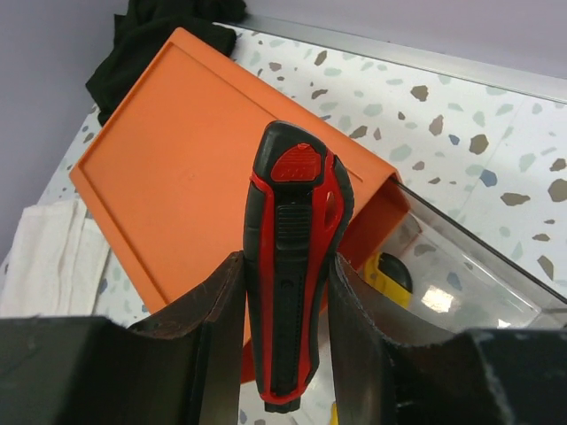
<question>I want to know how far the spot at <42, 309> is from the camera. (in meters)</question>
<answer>0.487 meters</answer>
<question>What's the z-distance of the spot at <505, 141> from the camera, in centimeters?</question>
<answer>29.3 centimeters</answer>
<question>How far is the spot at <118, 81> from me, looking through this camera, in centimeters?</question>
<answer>46.2 centimeters</answer>
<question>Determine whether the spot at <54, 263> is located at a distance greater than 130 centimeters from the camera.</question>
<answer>no</answer>
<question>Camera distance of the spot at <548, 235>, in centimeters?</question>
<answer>26.2 centimeters</answer>
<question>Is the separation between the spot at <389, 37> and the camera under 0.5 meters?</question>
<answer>yes</answer>
